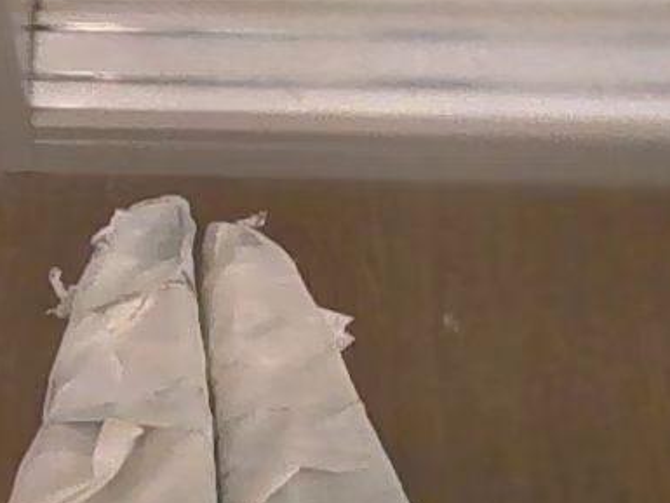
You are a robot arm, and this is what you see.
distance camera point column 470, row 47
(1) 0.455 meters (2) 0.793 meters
(2) 0.793 meters
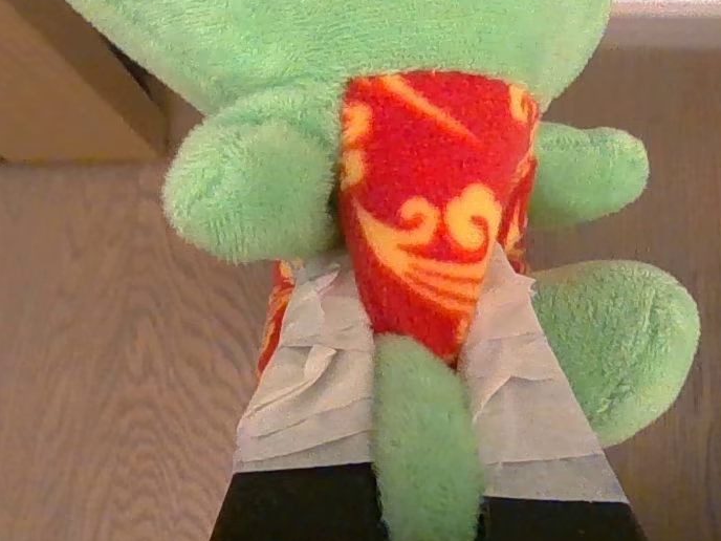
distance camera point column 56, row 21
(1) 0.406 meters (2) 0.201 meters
(1) 0.406 meters
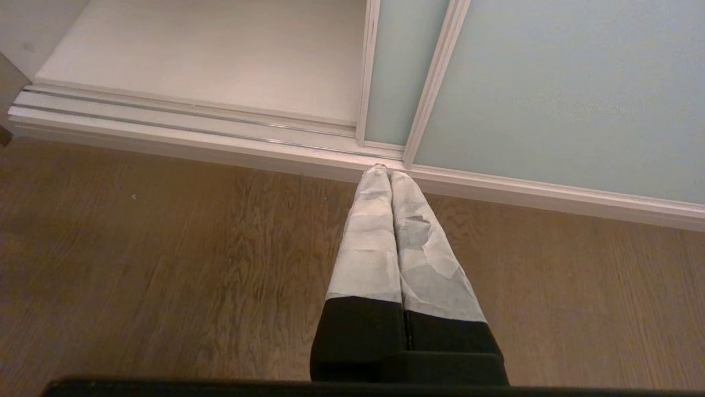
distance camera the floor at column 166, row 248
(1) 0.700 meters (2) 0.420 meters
(1) 0.700 meters
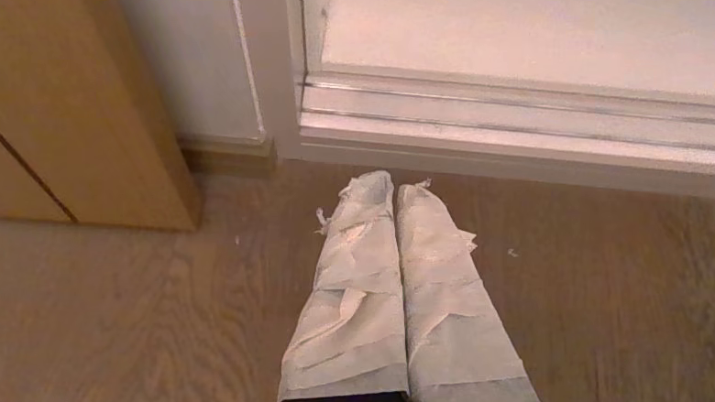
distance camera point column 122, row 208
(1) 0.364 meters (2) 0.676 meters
(2) 0.676 meters
